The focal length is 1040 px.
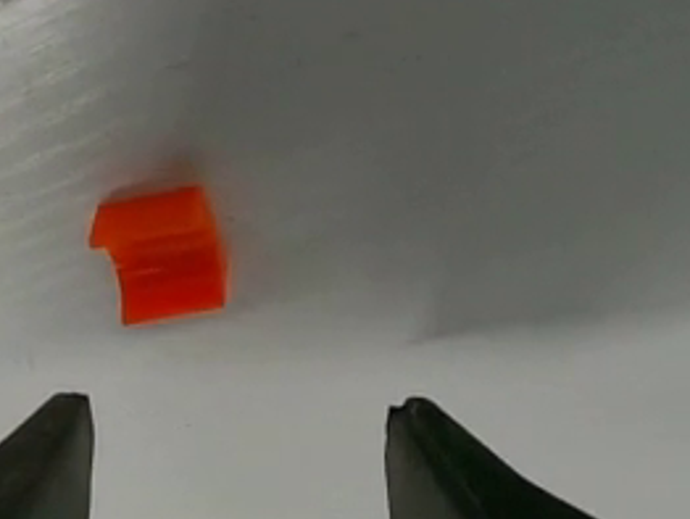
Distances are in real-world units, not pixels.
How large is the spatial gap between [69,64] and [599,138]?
71 millimetres

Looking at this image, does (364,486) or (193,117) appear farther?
(364,486)

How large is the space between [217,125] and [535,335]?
0.060 meters

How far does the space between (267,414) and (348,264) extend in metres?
0.033

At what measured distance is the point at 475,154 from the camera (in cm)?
14.3

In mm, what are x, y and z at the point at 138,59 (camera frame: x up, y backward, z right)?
(26, -132, -27)

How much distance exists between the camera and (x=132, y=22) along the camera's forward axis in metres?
0.128

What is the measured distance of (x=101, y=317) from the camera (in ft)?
0.515

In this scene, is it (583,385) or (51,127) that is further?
(583,385)

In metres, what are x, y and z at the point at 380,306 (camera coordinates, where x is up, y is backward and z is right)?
(-0.007, -0.158, 0.005)

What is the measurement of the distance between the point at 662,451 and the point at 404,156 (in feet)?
0.247

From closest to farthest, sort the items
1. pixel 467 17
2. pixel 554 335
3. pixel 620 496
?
pixel 467 17
pixel 554 335
pixel 620 496

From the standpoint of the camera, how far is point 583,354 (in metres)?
0.166

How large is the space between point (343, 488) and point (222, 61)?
0.274 feet

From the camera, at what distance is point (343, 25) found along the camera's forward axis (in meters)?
0.131

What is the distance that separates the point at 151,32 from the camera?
13.0 cm

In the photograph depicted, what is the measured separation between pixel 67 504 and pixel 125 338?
0.039 meters

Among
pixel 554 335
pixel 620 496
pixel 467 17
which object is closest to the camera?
pixel 467 17

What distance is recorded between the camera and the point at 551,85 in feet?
0.452

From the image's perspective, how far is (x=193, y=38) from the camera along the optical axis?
13.1 cm

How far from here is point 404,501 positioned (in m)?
0.131

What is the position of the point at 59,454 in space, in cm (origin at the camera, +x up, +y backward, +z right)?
(-2.3, -11.7, -3.3)

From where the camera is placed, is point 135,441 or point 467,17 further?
point 135,441
